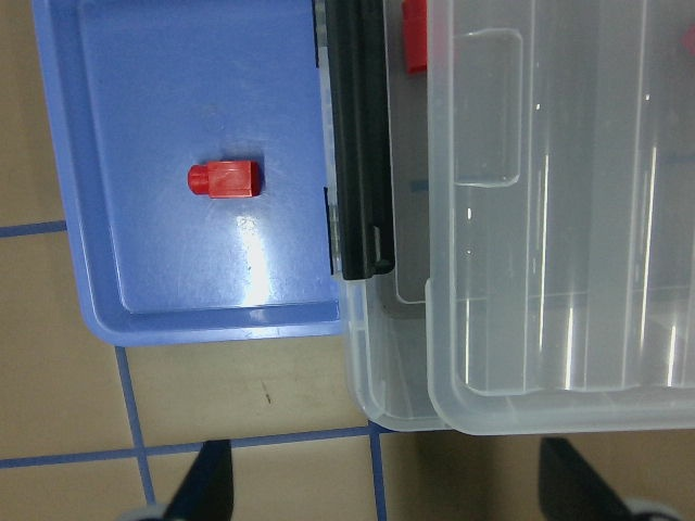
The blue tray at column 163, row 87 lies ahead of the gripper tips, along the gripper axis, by 29.9 centimeters.
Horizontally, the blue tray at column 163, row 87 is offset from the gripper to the left.
